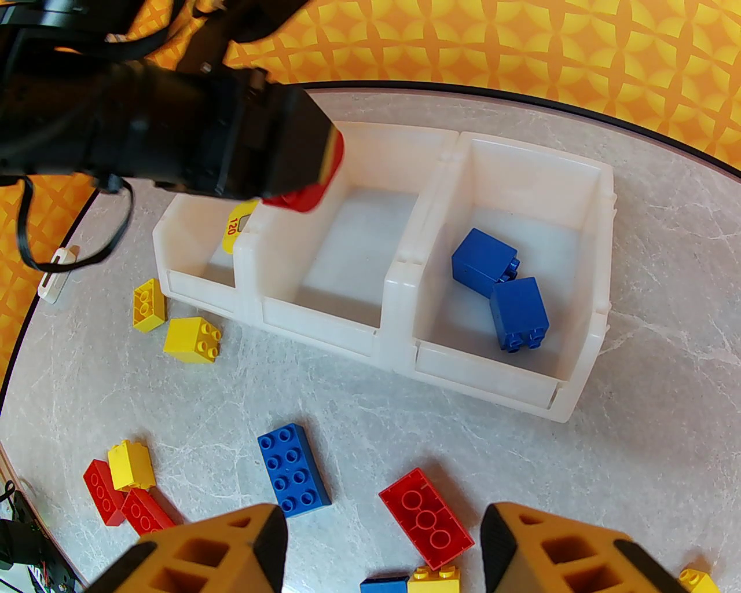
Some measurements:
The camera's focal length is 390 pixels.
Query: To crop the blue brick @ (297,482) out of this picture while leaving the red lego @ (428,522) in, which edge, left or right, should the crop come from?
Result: Left.
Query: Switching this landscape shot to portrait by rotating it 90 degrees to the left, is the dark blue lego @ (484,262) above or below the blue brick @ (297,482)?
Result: Above.
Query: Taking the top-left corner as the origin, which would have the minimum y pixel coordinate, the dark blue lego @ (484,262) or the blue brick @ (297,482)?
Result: The dark blue lego.
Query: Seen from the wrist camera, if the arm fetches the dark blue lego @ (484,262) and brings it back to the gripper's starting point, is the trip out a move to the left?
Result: No.
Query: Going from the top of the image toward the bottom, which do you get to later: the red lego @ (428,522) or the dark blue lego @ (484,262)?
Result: The red lego.
